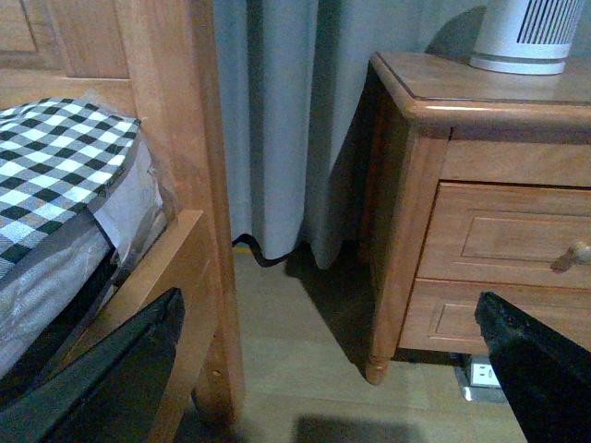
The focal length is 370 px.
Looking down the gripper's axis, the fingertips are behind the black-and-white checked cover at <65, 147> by 175 millimeters.
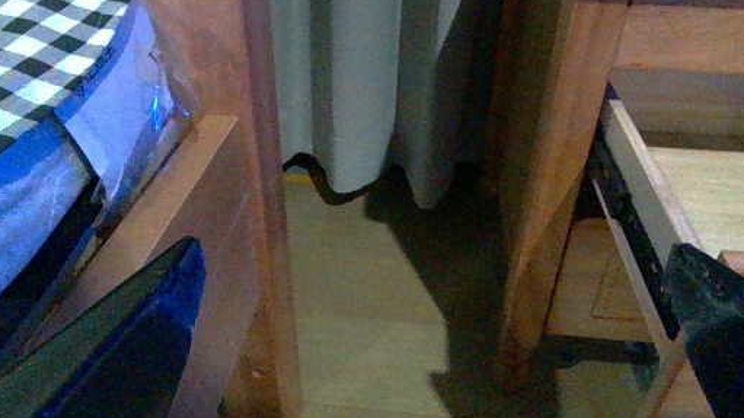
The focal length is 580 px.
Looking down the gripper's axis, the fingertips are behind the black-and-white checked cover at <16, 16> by 175 millimeters.
